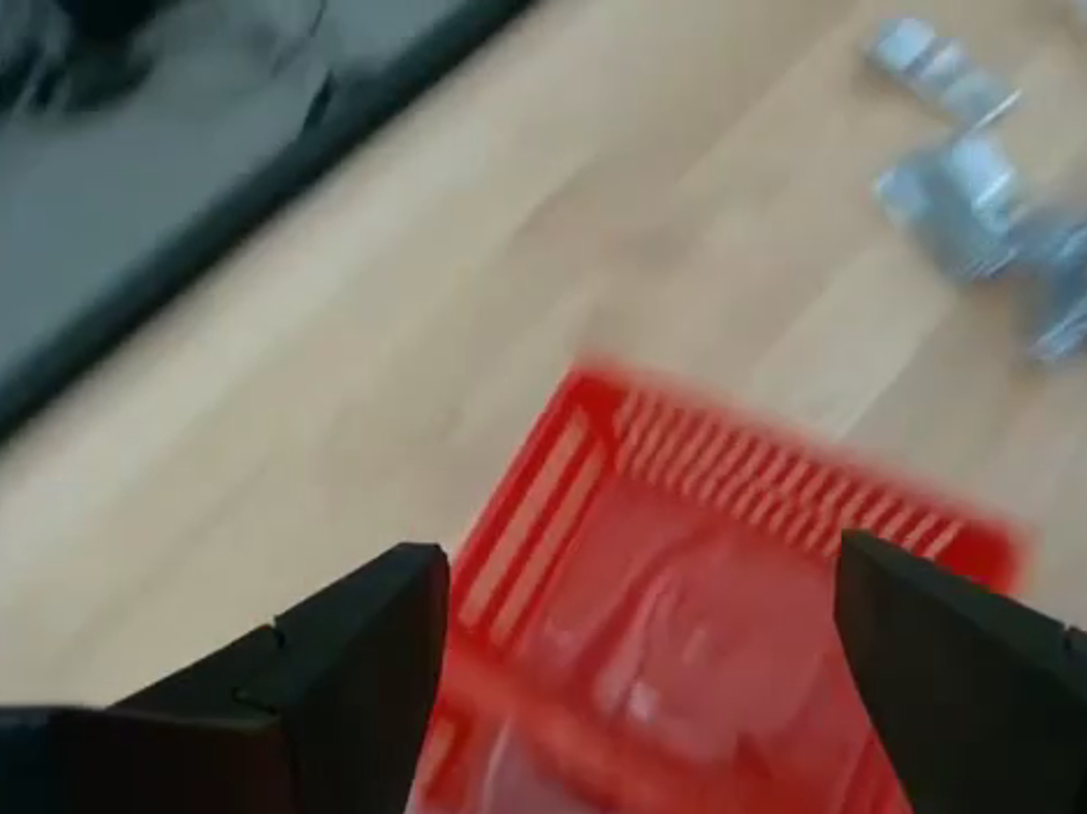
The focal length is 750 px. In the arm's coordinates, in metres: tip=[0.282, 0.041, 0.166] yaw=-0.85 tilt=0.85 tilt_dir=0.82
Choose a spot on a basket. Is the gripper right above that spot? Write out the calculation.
Basket: at (643, 650)
Going straight down, the gripper lands at: (654, 715)
Error right in the image ~ -0.003 m
Error up in the image ~ 0.022 m
Image right, in the arm's axes = (cos(yaw), sin(yaw)) = (cos(-0.85), sin(-0.85)) = (0.660, -0.751)
Image up, in the arm's axes = (-sin(yaw), cos(yaw)) = (0.751, 0.660)
Move = error right * image right + error up * image up = -0.003 * (0.660, -0.751) + 0.022 * (0.751, 0.660) = (0.015, 0.017) m
Target = tip + move = (0.282, 0.041) + (0.015, 0.017) = (0.297, 0.058) m
Length of the move = sqrt(0.015**2 + 0.017**2) = 0.023 m
Lined up (within 0.02 m)? 0.023 >= 0.02, so no
